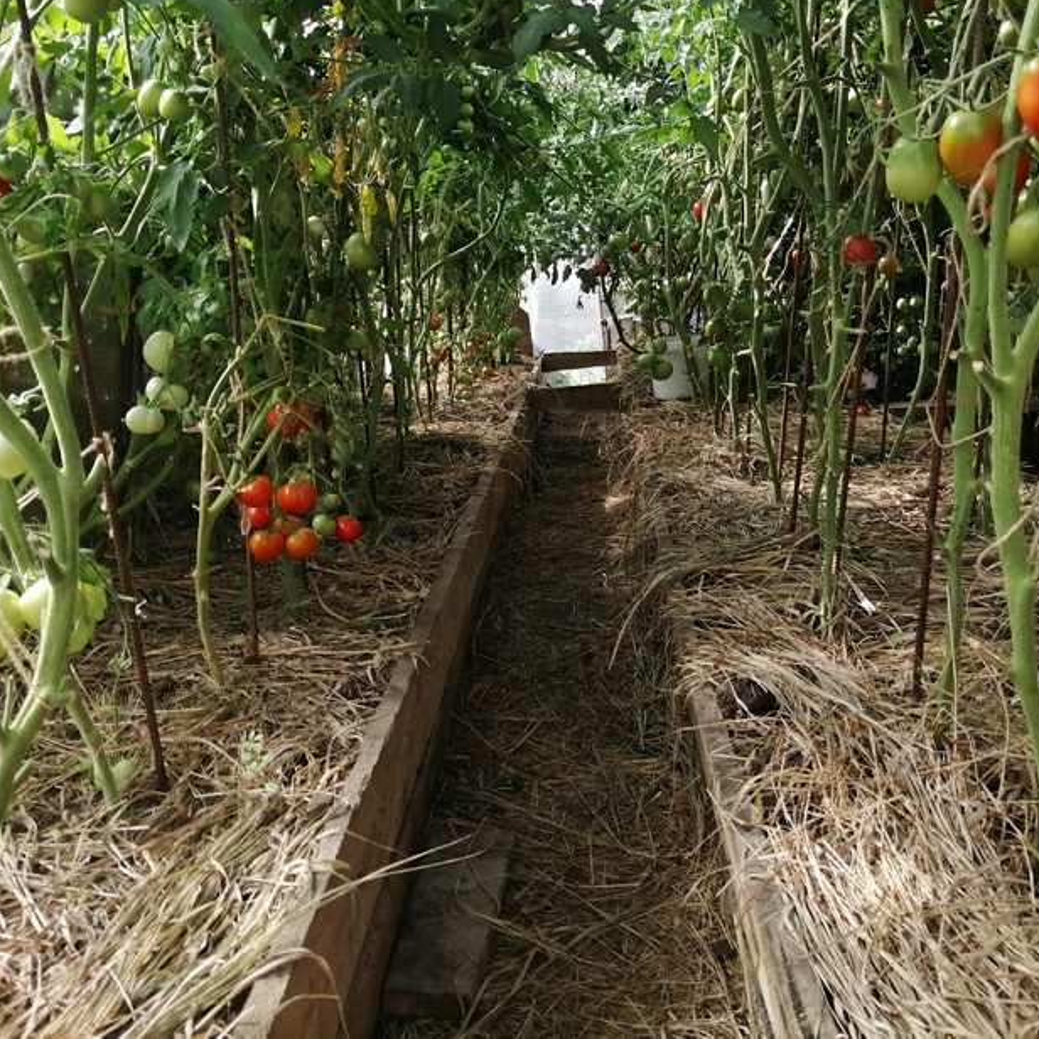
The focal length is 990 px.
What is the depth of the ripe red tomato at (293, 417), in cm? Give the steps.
Endpoints: (265, 418), (315, 418)
Physical size ~ 10.0 cm
Apparent size = 315 - 265 = 50 px
Depth = focal length * physical size / apparent size = 990 * 10.0 / 50 = 198.0 cm
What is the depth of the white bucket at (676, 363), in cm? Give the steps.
Endpoints: (663, 338), (675, 400)
Physical size ~ 33.9 cm
Apparent size = sqrt((675 - 663)**2 + (400 - 338)**2) = 63 px
Depth = focal length * physical size / apparent size = 990 * 33.9 / 63 = 532.7 cm
